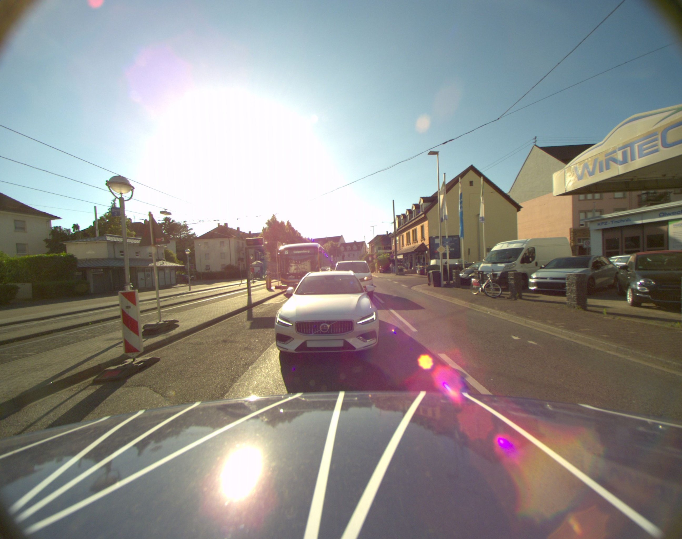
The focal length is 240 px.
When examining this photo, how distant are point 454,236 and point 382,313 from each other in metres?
25.2

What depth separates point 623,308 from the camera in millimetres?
7066

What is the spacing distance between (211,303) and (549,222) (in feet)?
136

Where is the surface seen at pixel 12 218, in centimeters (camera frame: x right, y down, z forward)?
(-4074, -669, 2958)

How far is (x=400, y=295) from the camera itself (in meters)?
12.9

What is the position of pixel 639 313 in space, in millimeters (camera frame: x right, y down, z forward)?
(8061, 1105, 6492)

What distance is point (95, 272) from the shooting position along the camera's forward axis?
23885mm

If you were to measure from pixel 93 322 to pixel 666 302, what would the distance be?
57.0 ft

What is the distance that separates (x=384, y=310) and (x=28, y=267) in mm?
29895

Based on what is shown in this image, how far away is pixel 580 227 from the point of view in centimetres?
2951

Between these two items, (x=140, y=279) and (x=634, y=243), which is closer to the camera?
(x=634, y=243)

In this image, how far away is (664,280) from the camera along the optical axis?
20.1 ft

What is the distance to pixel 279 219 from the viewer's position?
59054mm

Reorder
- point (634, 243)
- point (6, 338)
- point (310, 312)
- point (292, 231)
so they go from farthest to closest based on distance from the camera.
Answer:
point (292, 231) → point (634, 243) → point (6, 338) → point (310, 312)

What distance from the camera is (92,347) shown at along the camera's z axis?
5529 mm

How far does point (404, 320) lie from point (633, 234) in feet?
61.4

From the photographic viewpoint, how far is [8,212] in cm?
2900

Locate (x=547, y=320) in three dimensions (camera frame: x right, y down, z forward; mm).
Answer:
(5474, 1285, 6383)

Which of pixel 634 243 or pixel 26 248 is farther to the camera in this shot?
pixel 26 248

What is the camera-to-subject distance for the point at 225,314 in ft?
28.9

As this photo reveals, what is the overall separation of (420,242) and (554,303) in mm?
25337

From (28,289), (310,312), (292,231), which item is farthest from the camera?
(292,231)

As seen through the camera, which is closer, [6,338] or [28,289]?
[6,338]
